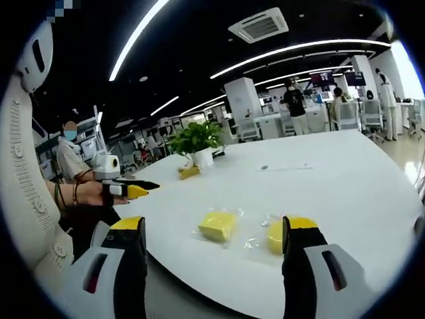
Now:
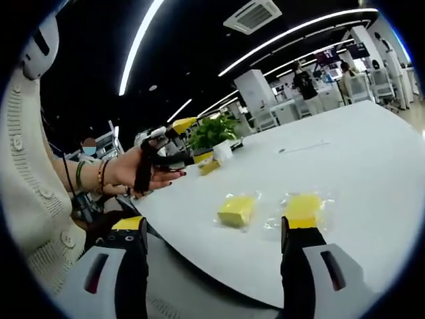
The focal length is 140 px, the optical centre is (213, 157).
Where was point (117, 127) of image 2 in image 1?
[100, 113]
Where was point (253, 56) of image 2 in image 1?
[248, 65]
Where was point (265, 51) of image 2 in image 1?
[262, 62]
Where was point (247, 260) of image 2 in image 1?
[227, 275]
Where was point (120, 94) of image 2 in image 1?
[110, 79]
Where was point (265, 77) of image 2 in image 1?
[256, 87]
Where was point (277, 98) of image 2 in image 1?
[264, 109]
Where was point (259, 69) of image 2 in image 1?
[251, 78]
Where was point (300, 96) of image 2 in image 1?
[287, 112]
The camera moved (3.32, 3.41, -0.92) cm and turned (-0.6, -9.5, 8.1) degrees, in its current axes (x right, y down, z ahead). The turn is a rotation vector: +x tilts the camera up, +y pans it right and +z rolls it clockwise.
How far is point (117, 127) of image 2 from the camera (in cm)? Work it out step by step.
Match in image 1: (100, 113)
Lens distortion: too large to triangulate
Depth: about 379.2 cm
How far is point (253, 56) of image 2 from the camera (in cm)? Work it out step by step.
Match in image 1: (248, 65)
Lens distortion: too large to triangulate
Depth: about 405.8 cm
